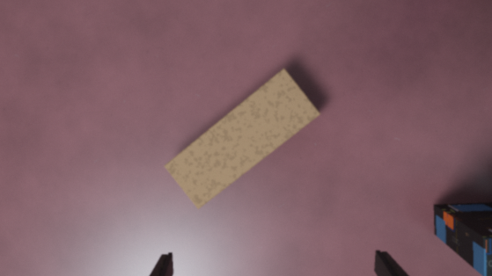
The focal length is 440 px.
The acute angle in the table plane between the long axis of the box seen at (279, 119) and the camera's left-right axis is 39 deg.
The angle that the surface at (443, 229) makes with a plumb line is 0 deg.
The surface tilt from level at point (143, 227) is 0 deg.
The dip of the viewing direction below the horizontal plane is 83 deg.
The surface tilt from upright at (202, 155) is 90 deg.
